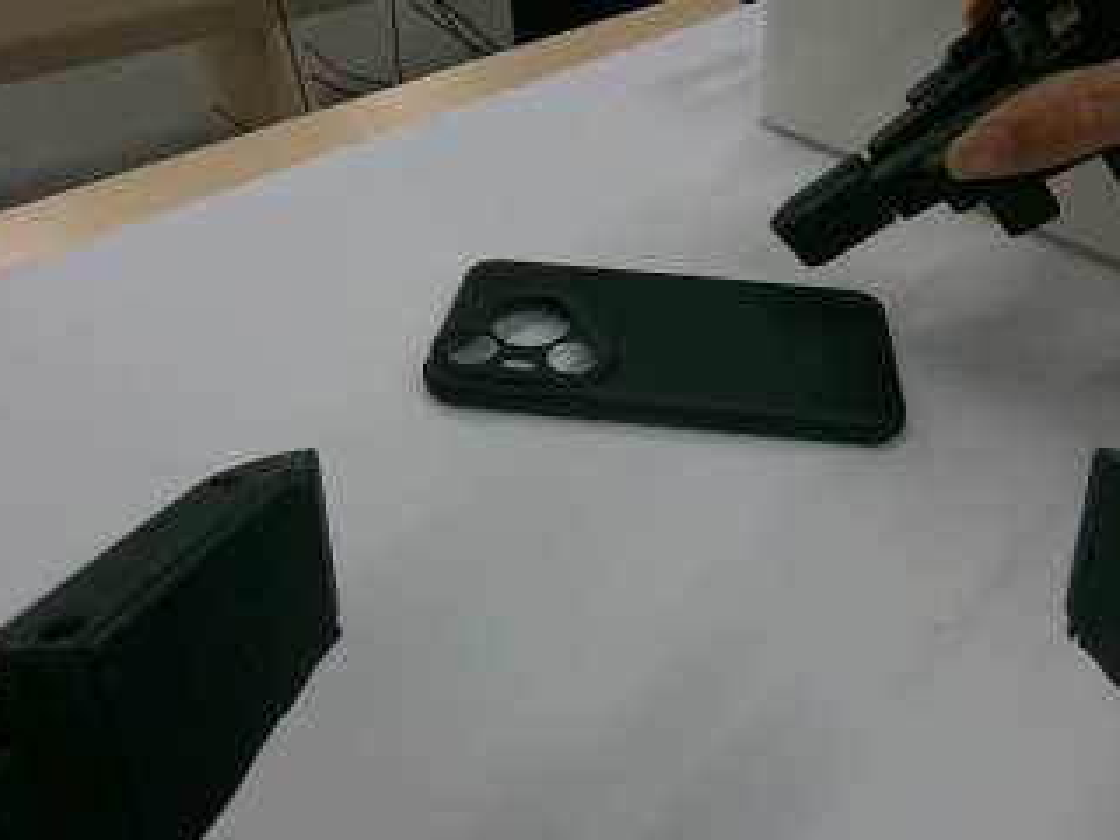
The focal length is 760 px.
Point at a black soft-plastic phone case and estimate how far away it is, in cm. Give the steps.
Location: (572, 341)
Endpoints: (446, 329), (892, 371)
Apparent size = sqrt((892 - 446)^2 + (371 - 329)^2) = 448 px
True size ≈ 16.2 cm
Depth = focal length * true size / apparent size = 760 * 16.2 / 448 = 27.5 cm
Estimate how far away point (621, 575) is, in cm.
21.9
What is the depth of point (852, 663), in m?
0.203
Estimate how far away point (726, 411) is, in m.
0.257
